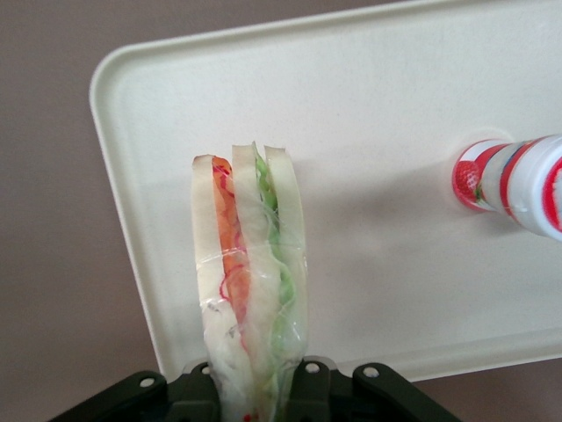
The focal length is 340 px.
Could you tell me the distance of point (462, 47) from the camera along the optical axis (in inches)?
8.71

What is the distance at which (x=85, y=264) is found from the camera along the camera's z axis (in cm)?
24.8

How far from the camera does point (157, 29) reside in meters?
0.22

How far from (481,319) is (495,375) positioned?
54mm

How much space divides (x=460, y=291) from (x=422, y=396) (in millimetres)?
183

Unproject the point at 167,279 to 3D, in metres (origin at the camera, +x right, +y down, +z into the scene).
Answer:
(-0.085, 0.046, 0.248)

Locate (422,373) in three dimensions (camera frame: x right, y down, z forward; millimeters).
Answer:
(110, 124, 267)

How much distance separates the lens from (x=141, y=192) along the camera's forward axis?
0.23 m

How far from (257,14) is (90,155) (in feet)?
0.48

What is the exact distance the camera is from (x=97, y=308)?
25.5 centimetres

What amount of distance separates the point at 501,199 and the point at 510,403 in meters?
0.20

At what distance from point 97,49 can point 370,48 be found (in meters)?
0.18

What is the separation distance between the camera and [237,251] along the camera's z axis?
0.12m

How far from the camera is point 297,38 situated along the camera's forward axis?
8.61 inches

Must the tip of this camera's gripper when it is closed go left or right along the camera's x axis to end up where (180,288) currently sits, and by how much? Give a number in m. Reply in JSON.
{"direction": "left", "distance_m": 0.064}

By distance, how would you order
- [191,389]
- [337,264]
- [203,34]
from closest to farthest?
[191,389] → [203,34] → [337,264]

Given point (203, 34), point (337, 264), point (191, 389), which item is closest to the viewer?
point (191, 389)

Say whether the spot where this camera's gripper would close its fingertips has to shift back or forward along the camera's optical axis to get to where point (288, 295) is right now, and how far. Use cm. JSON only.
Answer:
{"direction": "back", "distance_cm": 4.0}

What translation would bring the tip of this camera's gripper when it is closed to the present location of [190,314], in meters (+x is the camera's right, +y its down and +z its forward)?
(-0.057, 0.021, 0.090)

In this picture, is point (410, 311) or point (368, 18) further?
point (410, 311)

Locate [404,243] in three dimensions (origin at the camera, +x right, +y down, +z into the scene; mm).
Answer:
(88, 20, 247)

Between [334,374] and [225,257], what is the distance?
0.184 feet

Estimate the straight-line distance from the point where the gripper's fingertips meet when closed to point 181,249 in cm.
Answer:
10.5

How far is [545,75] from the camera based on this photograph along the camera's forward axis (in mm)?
226

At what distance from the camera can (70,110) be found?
22.7 centimetres

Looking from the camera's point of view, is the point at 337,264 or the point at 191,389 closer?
the point at 191,389
